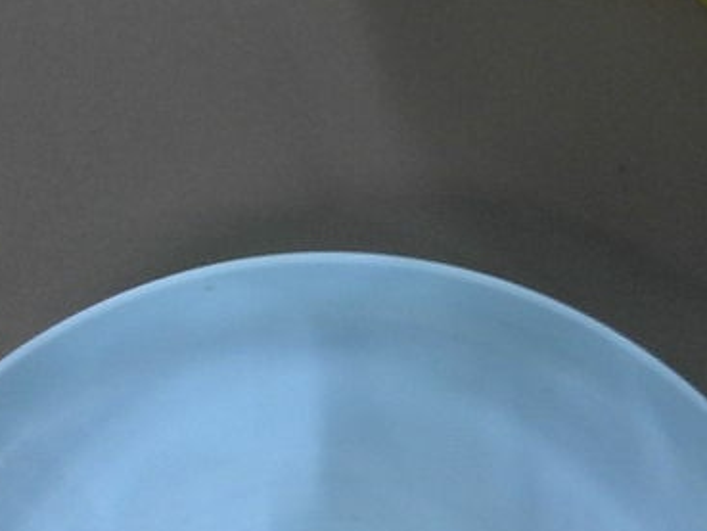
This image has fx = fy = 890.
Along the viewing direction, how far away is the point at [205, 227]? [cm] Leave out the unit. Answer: 17.4
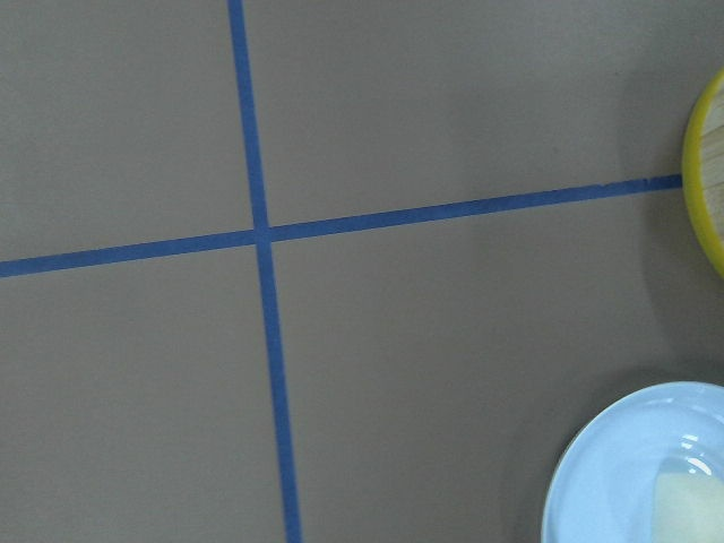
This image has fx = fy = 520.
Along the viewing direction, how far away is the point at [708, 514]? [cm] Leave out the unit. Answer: 34.0
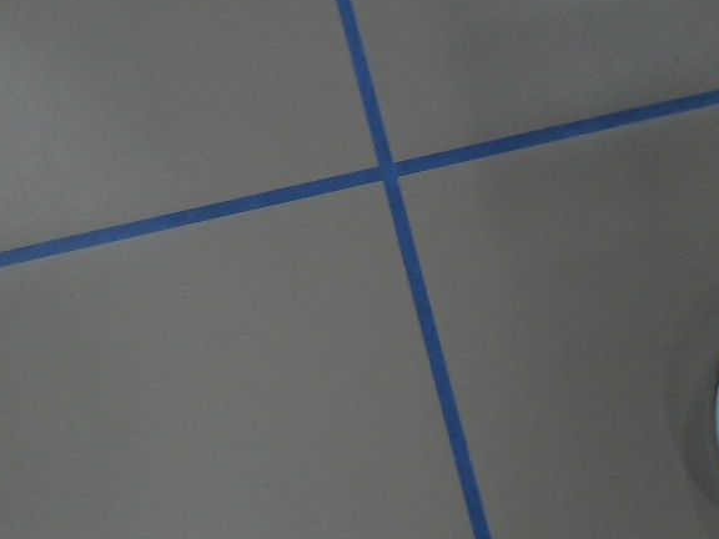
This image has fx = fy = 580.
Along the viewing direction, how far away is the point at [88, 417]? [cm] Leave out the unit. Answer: 37.1
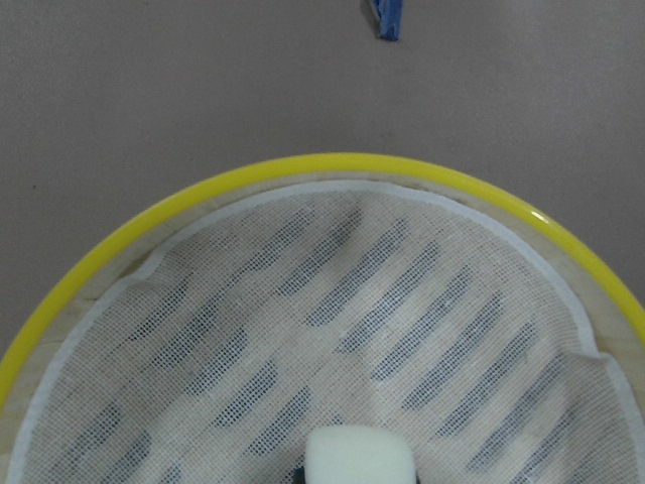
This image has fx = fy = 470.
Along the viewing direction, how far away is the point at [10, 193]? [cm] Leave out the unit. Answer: 20.3
